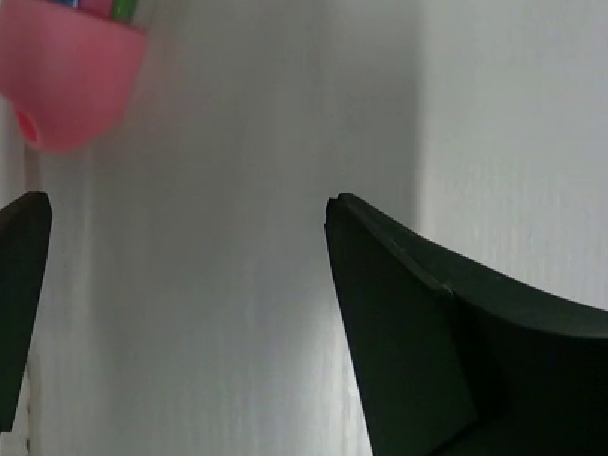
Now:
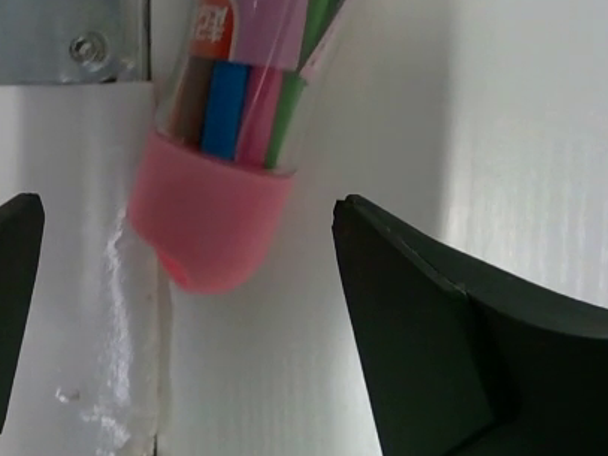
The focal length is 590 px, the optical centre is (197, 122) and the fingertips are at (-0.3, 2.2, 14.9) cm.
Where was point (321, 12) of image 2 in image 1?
out of view
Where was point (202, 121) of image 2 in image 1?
out of view
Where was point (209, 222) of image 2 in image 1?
[57, 69]
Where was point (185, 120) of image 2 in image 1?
out of view
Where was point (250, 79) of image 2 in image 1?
out of view
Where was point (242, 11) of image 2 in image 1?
out of view
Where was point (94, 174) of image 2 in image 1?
out of view
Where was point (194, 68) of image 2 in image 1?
out of view
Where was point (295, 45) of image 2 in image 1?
out of view
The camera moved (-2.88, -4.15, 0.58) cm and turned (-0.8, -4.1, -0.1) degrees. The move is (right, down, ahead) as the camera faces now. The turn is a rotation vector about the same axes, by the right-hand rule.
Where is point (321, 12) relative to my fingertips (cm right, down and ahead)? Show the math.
In image 1: out of view, so can't triangulate
Depth ≈ 14.2 cm
Right of the camera = (x − centre x) × depth / focal length = (321 − 197) × 14.2 / 590 = 3.0 cm
Down from the camera = (y − centre y) × depth / focal length = (12 − 122) × 14.2 / 590 = -2.6 cm
From the fingertips = (right, down, depth) − fingertips = (3.0, -2.6, 14.2) − (-0.3, 2.2, 14.9) = (3.3, -4.8, -0.7) cm
Between the fingers? no
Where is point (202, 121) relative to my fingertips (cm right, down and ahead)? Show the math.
In image 1: out of view, so can't triangulate
Depth ≈ 14.9 cm
Right of the camera = (x − centre x) × depth / focal length = (202 − 197) × 14.9 / 590 = 0.1 cm
Down from the camera = (y − centre y) × depth / focal length = (121 − 122) × 14.9 / 590 = 0.0 cm
From the fingertips = (right, down, depth) − fingertips = (0.1, 0.0, 14.9) − (-0.3, 2.2, 14.9) = (0.4, -2.2, 0.0) cm
Between the fingers? no
